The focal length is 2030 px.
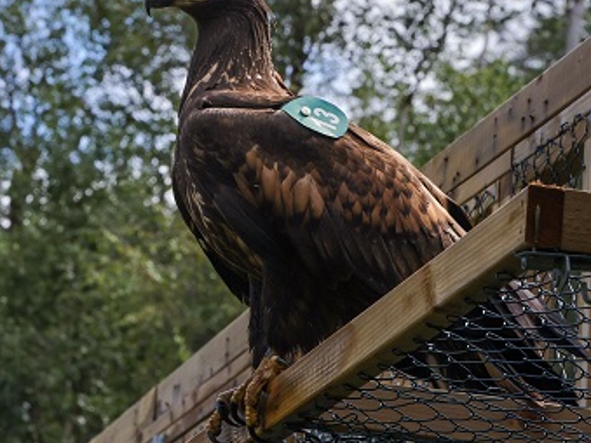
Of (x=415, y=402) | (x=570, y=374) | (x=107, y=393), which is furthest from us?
(x=107, y=393)

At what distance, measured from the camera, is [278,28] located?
2448 cm

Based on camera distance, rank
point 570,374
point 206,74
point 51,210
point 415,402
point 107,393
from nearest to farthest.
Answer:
point 415,402 → point 570,374 → point 206,74 → point 107,393 → point 51,210

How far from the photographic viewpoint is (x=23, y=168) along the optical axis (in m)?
26.7

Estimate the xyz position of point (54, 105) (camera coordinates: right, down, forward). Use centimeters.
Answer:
(-306, -147, 2588)

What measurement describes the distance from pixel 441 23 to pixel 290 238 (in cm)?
2155

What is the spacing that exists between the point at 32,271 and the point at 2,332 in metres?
1.50

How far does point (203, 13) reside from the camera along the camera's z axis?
4780mm

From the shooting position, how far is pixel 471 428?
3.04 meters

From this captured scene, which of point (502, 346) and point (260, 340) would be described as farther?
point (260, 340)

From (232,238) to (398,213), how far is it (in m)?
0.43

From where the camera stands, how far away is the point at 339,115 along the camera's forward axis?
3734 mm

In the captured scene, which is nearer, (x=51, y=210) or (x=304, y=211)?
(x=304, y=211)

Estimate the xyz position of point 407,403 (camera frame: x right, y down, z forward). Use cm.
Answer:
(16, 27, 300)

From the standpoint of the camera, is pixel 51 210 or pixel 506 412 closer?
pixel 506 412

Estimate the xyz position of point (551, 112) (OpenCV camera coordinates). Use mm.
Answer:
(484, -206, 3836)

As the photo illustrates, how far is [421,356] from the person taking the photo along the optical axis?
312 cm

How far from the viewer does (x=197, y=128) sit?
4.02m

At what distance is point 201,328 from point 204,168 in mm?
16036

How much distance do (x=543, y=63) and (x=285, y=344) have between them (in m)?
23.1

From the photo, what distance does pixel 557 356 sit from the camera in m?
3.28

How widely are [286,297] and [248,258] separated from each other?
0.56 ft

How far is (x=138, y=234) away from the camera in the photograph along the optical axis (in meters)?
22.0
